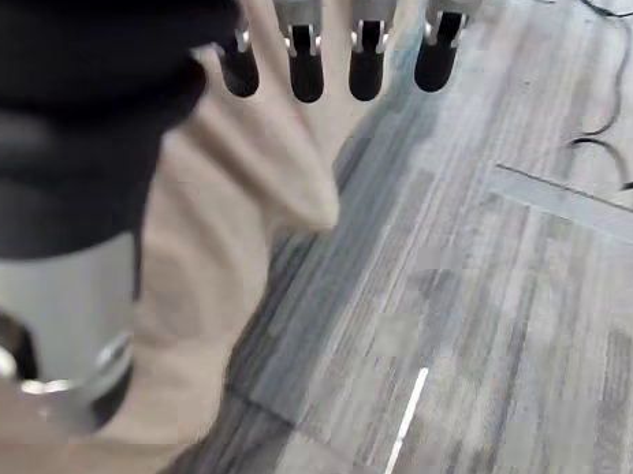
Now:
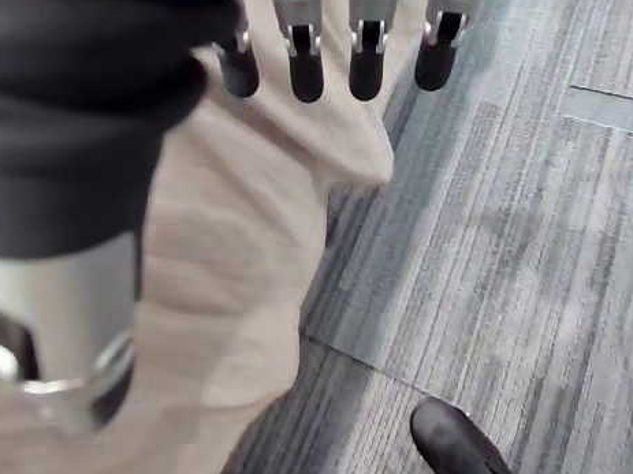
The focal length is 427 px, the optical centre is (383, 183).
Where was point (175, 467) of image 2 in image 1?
out of view
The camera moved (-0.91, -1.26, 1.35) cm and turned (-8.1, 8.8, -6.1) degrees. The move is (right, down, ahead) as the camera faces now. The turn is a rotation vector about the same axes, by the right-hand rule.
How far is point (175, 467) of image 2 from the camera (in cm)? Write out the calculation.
Same point in image 1: out of view, so can't triangulate
Depth ≈ 48.8 cm
